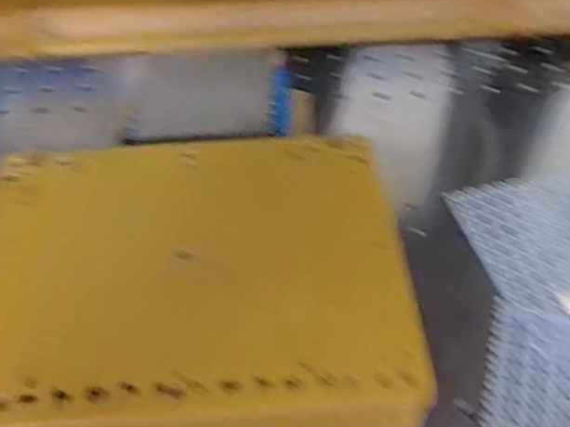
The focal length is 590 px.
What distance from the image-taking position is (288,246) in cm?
28.2

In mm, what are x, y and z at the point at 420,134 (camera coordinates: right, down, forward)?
(153, -90, 665)

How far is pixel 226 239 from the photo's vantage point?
284mm

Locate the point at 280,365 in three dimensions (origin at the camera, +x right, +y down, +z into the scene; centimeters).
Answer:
(-0.2, 6.0, 23.6)

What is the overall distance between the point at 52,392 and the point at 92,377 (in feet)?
0.050

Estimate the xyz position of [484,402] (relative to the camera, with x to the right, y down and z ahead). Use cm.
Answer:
(10.5, 9.9, 31.7)

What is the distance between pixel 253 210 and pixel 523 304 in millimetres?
176

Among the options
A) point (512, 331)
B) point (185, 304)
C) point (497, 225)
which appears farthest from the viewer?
point (497, 225)

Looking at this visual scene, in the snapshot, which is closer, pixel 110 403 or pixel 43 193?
pixel 110 403

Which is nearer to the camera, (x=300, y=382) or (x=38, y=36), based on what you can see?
(x=38, y=36)

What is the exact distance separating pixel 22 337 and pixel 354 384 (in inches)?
5.24

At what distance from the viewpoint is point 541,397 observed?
1.045 ft

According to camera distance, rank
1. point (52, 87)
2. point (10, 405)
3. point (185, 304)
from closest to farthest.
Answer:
point (10, 405), point (185, 304), point (52, 87)

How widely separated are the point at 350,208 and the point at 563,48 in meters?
0.323

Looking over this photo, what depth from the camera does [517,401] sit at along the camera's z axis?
0.316 m

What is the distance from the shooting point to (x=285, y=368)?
0.235m

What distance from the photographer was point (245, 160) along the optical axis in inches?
12.35

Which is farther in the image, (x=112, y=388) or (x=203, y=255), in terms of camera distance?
(x=203, y=255)

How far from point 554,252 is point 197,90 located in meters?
0.247

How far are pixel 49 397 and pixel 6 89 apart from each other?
1.070 ft

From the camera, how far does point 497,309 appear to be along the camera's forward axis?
34.8 cm

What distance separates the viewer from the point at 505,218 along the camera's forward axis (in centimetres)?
39.1

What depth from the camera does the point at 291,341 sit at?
0.802ft
